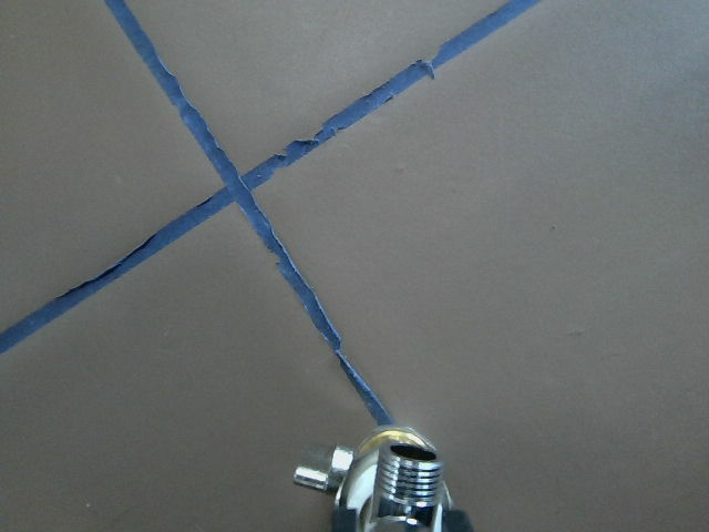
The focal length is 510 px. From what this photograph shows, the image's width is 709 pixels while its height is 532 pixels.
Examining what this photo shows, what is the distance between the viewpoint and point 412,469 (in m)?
0.151

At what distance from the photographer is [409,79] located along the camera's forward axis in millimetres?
290

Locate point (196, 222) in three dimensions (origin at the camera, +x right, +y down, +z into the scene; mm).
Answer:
(-89, -24, 287)

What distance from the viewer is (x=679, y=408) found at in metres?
0.260

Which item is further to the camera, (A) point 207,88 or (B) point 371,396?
(A) point 207,88

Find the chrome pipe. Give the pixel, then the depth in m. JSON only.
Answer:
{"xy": [407, 476], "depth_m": 0.151}

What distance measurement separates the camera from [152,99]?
0.298 metres

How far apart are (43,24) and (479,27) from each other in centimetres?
26.0

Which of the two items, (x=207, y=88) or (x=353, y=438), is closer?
(x=353, y=438)

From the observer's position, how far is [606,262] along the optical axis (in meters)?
0.271

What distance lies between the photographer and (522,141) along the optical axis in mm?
282

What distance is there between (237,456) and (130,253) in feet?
0.415

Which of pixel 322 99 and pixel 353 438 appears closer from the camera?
pixel 353 438

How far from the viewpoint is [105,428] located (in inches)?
10.90

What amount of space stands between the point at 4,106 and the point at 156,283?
0.145 metres

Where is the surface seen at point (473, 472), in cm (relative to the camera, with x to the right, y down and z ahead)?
(6.0, 10.7, 26.2)

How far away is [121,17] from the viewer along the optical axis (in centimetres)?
30.6

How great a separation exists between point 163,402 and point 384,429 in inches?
4.73
